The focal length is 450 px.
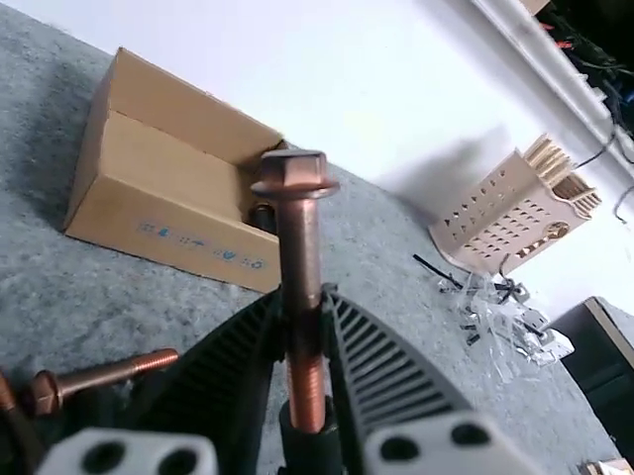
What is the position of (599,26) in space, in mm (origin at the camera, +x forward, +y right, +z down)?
(751, 477, -358)

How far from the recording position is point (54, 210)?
0.257 metres

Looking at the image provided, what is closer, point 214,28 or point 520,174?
point 214,28

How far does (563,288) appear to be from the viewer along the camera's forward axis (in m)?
1.229

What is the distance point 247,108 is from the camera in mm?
488

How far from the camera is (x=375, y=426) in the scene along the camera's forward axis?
0.079 metres

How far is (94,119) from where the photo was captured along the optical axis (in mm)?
298

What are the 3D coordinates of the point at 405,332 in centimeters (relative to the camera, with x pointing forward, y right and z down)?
(41.6, 8.3, 8.9)

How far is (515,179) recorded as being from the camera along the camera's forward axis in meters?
0.621

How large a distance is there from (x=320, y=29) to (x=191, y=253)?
28.8 centimetres

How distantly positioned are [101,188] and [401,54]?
38.3 cm

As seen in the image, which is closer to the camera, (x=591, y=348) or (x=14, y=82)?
(x=14, y=82)

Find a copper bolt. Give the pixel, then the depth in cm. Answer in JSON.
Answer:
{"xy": [300, 248], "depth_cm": 10.4}

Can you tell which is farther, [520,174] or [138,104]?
[520,174]

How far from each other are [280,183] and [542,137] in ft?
2.149

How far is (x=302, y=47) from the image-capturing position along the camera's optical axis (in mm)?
455

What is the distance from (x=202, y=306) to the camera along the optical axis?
28.1cm

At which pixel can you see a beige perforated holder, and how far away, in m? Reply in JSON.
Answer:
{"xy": [516, 212], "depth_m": 0.628}

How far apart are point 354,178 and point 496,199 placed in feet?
0.696
